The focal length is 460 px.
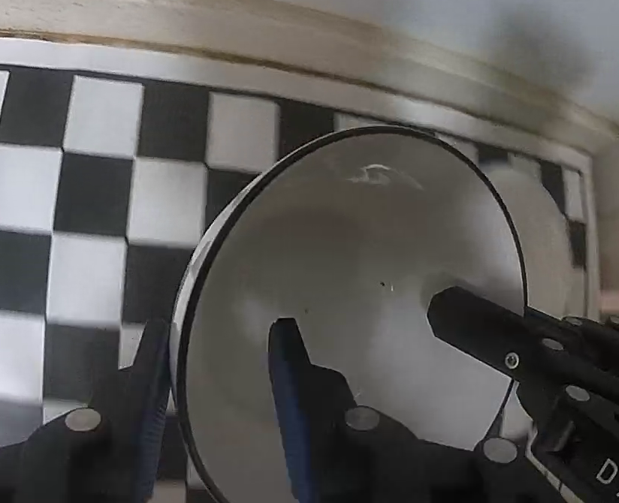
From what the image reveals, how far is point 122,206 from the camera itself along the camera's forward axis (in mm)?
217

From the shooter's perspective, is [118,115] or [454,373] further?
[118,115]

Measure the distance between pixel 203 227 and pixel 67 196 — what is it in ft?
0.24

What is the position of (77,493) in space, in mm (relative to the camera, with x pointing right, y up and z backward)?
(-35, -40, -60)

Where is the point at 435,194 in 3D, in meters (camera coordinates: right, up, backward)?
(0.047, 0.020, -0.164)

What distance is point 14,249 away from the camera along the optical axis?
19.2cm

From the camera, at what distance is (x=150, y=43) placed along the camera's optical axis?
0.746 feet

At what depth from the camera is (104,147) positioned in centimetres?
21.4

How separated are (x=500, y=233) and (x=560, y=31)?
6.58 inches

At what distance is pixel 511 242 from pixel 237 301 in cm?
10.5

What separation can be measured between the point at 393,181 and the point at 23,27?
0.696 feet

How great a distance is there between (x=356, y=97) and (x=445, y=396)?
0.614 feet

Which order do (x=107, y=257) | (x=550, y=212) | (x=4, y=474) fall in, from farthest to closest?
(x=550, y=212), (x=107, y=257), (x=4, y=474)

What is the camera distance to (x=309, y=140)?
26.2 cm

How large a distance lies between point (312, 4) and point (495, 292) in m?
0.18

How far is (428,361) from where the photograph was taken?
0.18 meters

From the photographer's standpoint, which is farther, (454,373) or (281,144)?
(281,144)

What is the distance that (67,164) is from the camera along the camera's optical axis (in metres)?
0.21

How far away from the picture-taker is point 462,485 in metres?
0.07

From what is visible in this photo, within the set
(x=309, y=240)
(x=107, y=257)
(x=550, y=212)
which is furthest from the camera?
(x=550, y=212)

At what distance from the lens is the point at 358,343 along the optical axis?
174 mm

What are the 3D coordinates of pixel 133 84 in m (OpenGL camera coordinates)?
(-0.092, 0.090, -0.222)
